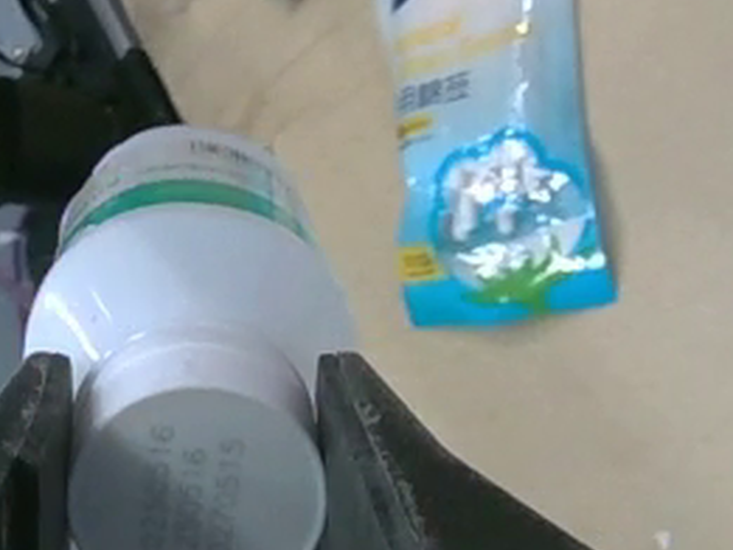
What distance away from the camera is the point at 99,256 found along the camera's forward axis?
0.512 feet

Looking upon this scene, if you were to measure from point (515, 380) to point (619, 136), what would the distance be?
90mm

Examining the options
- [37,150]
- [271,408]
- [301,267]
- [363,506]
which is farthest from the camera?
[37,150]

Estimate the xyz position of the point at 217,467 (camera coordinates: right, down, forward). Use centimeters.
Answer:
(-1.6, 2.0, 12.8)

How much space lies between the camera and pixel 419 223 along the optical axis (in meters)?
0.441

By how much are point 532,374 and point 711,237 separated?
0.262ft

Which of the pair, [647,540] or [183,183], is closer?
[183,183]

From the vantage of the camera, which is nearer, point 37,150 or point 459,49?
point 459,49

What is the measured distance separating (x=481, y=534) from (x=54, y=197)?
0.527m

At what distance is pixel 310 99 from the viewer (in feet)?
1.684

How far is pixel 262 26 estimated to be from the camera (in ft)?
1.761

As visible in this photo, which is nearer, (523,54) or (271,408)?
(271,408)

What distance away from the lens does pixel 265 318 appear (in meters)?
0.152

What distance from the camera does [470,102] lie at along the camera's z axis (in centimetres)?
42.4

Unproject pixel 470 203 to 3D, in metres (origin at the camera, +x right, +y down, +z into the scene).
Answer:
(0.034, -0.024, 0.421)

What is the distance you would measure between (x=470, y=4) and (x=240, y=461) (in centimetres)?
32.7

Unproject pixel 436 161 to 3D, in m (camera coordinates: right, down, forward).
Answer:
(0.023, -0.040, 0.431)

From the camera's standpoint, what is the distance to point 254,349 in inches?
5.45

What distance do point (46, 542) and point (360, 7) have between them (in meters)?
0.427

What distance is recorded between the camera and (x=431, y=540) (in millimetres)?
88

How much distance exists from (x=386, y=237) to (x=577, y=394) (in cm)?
10.5

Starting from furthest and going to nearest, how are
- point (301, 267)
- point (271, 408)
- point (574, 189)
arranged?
point (574, 189), point (301, 267), point (271, 408)

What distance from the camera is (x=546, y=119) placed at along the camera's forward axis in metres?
0.409
